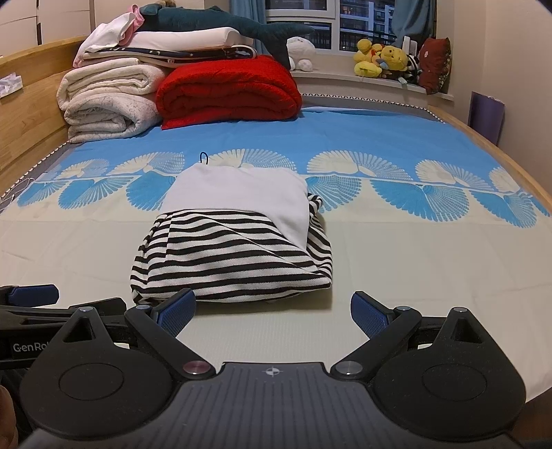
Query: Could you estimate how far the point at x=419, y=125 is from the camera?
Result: 91.5 centimeters
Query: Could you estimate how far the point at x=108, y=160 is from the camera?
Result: 71.7 centimeters
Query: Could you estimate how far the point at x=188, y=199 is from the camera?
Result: 36.4 centimeters
